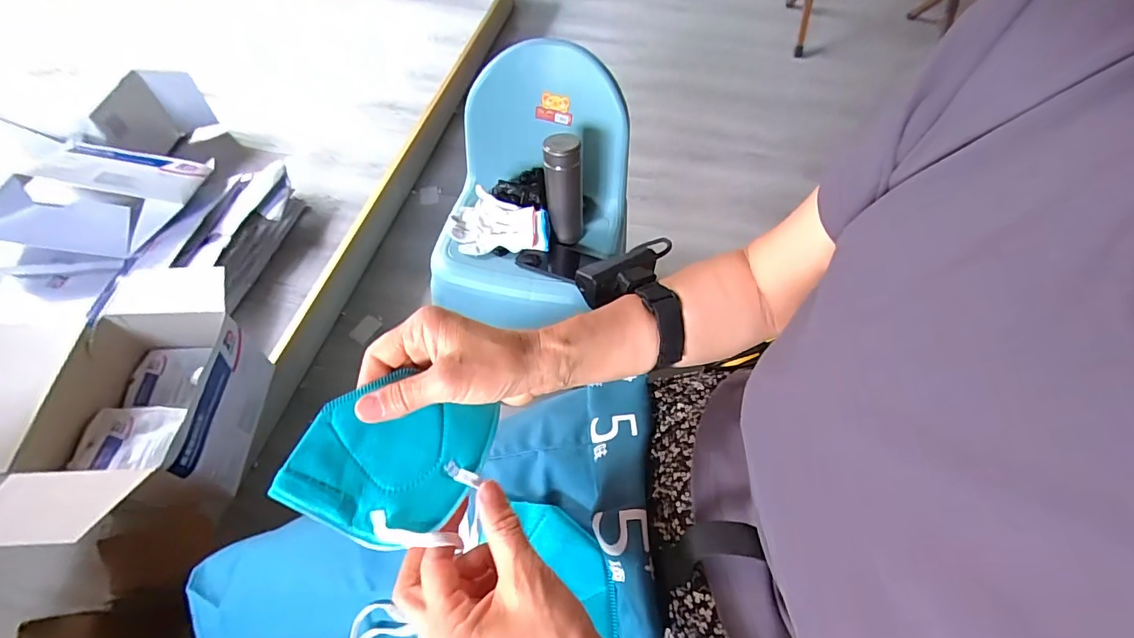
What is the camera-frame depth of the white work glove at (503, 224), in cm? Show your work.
Edges: (445, 225), (548, 225)
Physical size across the view: about 19.0 cm
Size in the image = 548 - 445 = 103 px
Focal length: about 490 px
Depth = focal length * physical size / size in the image = 490 * 19.0 / 103 = 90.4 cm
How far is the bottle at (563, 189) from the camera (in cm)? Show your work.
Edges: (561, 133), (565, 245)
Physical size across the view: about 19.8 cm
Size in the image = sqrt((565 - 561)^2 + (245 - 133)^2) = 112 px
Depth = focal length * physical size / size in the image = 490 * 19.8 / 112 = 86.6 cm
